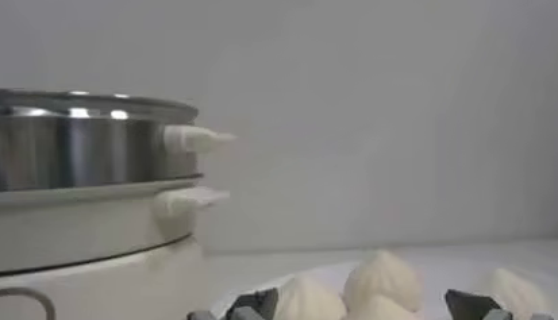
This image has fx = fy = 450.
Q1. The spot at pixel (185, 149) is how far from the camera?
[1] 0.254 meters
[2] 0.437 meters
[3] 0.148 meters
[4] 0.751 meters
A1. 2

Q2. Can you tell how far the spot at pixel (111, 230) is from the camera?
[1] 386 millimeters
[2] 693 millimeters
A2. 1

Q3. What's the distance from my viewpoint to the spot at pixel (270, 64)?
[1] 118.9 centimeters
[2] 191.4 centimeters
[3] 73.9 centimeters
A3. 3

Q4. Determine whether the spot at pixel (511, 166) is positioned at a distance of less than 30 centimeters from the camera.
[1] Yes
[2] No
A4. 2

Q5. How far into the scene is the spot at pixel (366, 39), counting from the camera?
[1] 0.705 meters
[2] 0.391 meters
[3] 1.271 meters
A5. 1

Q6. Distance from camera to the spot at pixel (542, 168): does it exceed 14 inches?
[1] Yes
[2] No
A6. 1

